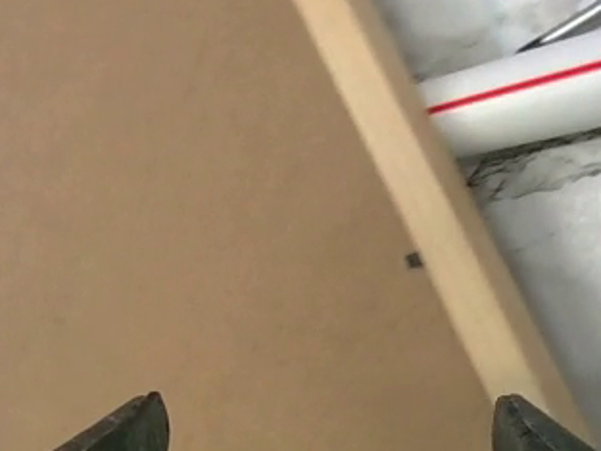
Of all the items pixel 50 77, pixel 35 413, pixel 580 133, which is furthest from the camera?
pixel 35 413

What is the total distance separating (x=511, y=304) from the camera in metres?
0.20

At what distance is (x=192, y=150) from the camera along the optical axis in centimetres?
27.6

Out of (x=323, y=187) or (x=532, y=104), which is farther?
(x=323, y=187)

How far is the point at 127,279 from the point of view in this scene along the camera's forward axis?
0.31 m

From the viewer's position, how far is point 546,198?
0.23 meters

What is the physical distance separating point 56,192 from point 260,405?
13.1 centimetres

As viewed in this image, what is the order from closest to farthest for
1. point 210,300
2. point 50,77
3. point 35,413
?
1. point 210,300
2. point 50,77
3. point 35,413

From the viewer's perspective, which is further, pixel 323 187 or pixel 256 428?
pixel 256 428

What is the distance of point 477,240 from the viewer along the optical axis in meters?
0.21

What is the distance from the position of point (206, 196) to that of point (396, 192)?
0.272 feet

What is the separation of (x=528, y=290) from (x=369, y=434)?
0.07 meters

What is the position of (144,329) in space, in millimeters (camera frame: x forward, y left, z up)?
(302, 62, -42)

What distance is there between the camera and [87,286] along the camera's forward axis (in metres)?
0.32

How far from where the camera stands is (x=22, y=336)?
356mm

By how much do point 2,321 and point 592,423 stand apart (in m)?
0.27

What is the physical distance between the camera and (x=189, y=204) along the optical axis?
0.28 meters

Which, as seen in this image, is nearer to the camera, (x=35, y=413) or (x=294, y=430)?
(x=294, y=430)

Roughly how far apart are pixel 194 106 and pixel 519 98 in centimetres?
11.6

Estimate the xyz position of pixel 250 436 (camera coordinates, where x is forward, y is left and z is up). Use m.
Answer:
(0.272, 0.018, -0.078)

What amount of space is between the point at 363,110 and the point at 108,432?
0.13 metres

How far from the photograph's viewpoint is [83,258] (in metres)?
0.32

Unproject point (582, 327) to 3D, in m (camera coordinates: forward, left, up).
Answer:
(0.220, -0.085, -0.030)
